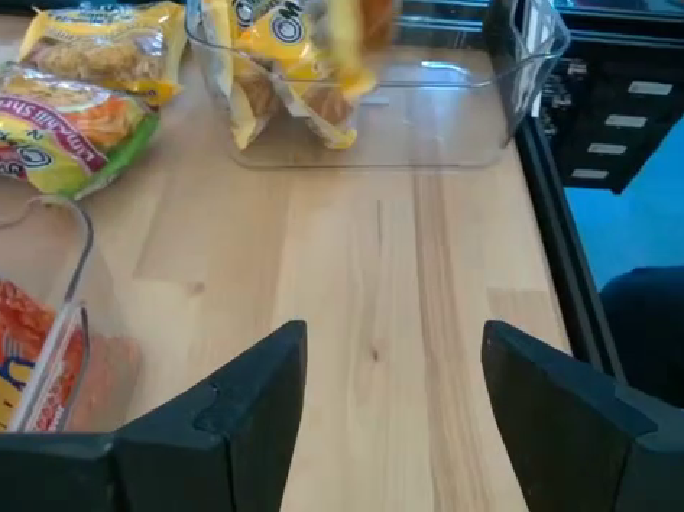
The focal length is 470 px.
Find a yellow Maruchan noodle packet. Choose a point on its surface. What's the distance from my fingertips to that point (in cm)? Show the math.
Where the fingertips would meet: at (393, 338), depth ~ 11.0 cm
Yellow Maruchan noodle packet: at (112, 47), depth ~ 38.7 cm
Ahead = object depth - fingertip depth = 38.7 - 11.0 = 27.7 cm
Right of the fingertips ~ -20.8 cm
Down from the fingertips ~ -19.4 cm
Straight-line distance = sqrt(ahead**2 + right**2 + down**2) = sqrt(27.7**2 + (-20.8)**2 + (-19.4)**2) = 39.7 cm
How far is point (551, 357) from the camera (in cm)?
8.4
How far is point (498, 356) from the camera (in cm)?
9.6
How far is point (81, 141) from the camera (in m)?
0.319
